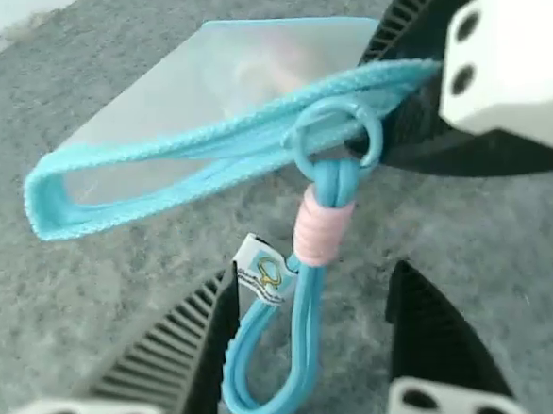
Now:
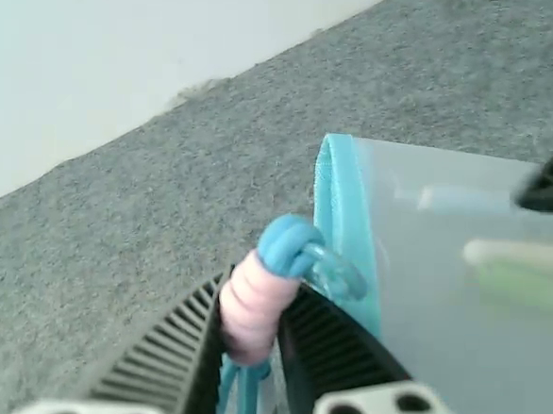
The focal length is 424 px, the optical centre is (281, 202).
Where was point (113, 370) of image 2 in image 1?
on the gripper
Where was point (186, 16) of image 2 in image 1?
out of view
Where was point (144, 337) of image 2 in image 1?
on the gripper
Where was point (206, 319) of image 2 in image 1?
on the gripper
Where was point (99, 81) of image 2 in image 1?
out of view
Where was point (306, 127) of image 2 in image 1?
[153, 56]
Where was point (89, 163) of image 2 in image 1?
out of view
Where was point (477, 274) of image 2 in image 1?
hidden
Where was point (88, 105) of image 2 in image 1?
out of view
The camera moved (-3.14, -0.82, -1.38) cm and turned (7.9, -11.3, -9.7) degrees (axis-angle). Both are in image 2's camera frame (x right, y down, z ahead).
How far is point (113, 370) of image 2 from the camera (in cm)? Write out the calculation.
Same point in image 1: it moves with the camera, so can't triangulate
Depth by eye ~ 8.3 cm
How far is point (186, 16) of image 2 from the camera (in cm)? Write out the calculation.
Same point in image 1: out of view, so can't triangulate
Depth by eye ~ 36.9 cm
